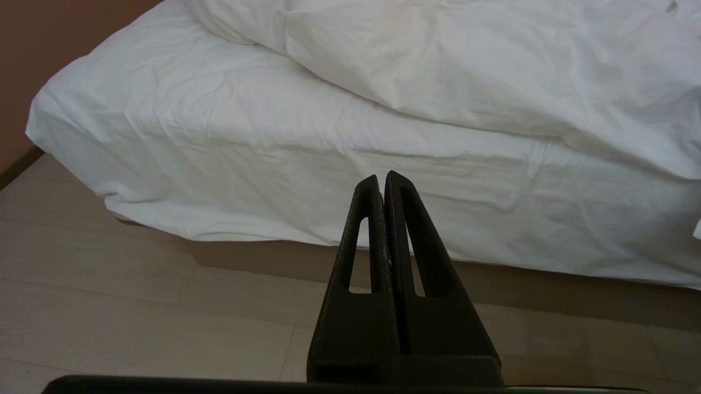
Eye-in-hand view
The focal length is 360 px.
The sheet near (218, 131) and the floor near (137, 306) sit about 65.3 centimetres from each other.
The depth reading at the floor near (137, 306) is 96.8 centimetres.
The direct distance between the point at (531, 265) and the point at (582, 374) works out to 39.7 centimetres.
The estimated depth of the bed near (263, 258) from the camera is 99.2 centimetres.
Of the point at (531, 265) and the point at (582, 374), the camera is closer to the point at (531, 265).
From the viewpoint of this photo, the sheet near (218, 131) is 60.2 centimetres away.
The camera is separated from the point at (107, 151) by 69.0 centimetres.
